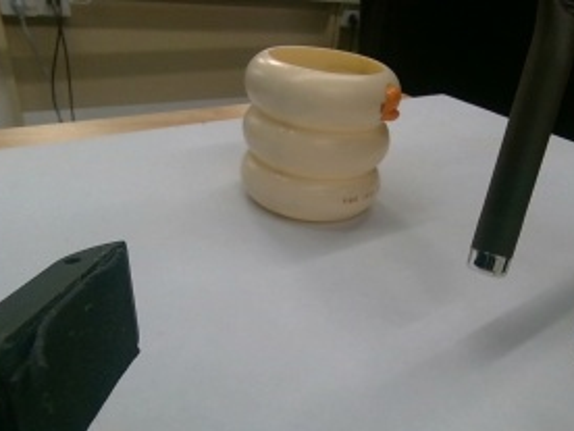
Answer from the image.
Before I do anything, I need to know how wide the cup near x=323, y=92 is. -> 9.5 centimeters.
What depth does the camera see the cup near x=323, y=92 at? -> 26.2 centimeters.
